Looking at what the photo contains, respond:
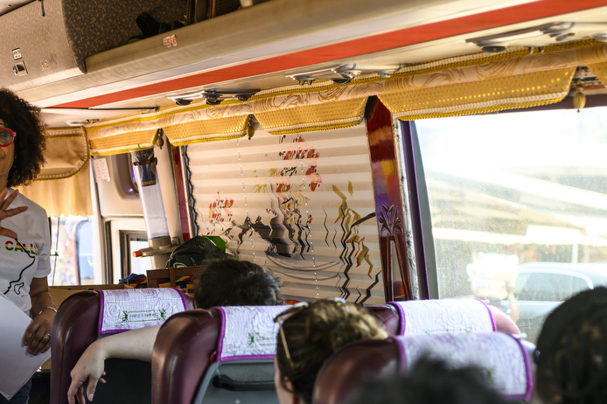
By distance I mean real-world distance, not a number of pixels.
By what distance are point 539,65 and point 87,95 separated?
103 inches

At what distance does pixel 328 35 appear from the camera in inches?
132

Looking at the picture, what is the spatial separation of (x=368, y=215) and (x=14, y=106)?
2.21 meters

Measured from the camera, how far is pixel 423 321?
9.61ft

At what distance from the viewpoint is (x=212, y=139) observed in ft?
20.2

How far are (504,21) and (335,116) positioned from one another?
207 centimetres

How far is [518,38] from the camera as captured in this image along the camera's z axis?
3.35 meters

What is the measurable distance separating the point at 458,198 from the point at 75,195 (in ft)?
14.7

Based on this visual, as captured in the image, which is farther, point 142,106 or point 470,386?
point 142,106

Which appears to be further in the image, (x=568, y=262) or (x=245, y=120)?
(x=245, y=120)

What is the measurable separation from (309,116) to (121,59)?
4.22 ft

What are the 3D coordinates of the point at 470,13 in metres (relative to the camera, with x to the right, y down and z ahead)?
(0.51, -0.58, 2.94)

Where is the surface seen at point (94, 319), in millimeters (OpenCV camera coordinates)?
(-757, 426, 3228)

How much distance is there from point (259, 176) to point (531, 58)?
2718 millimetres

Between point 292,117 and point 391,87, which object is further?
point 292,117

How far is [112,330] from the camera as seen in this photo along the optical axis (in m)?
3.25

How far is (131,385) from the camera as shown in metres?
3.35

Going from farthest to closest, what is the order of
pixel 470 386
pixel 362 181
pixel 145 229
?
pixel 145 229
pixel 362 181
pixel 470 386

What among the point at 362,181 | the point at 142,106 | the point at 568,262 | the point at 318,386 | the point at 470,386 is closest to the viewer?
the point at 470,386

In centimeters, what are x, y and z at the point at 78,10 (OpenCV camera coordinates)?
(-116, -99, 464)

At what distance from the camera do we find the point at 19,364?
10.5 feet

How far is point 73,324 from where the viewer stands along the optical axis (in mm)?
3186

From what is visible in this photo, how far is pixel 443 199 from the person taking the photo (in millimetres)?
4945
